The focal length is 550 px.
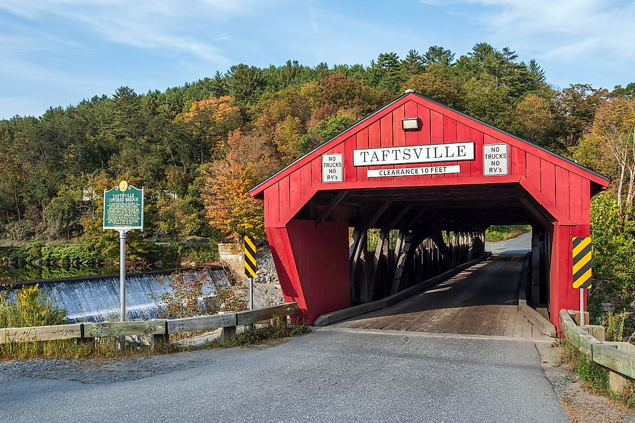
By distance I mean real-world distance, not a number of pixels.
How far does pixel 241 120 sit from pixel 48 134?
72.6 feet

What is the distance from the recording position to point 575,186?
935 centimetres

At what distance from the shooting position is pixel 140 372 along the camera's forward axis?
7317 millimetres

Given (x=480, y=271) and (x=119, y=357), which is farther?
(x=480, y=271)

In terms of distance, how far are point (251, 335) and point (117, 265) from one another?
34392mm

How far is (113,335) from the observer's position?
856 centimetres

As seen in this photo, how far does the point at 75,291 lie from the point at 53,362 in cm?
1660

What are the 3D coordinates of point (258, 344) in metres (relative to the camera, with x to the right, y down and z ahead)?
(-0.99, 2.24, 9.32)

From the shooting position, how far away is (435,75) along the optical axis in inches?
2563

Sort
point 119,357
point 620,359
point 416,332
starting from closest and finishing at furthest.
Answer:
point 620,359 < point 119,357 < point 416,332

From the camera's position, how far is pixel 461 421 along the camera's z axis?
5.11 m

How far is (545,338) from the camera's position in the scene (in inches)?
396

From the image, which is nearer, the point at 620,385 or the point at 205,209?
the point at 620,385

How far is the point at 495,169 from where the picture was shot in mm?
9802

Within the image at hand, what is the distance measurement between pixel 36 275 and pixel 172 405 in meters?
32.5

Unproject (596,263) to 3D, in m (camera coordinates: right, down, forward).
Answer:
(10.52, 1.96, 20.53)

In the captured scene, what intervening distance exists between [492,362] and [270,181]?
5475 mm

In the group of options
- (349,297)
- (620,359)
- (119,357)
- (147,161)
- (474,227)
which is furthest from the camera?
(147,161)

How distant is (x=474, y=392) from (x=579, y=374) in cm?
167

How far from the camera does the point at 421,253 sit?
21735 millimetres

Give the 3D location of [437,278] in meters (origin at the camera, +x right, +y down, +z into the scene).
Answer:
(4.91, 2.76, 22.47)

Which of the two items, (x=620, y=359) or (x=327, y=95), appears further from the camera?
(x=327, y=95)

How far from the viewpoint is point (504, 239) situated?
63759 mm
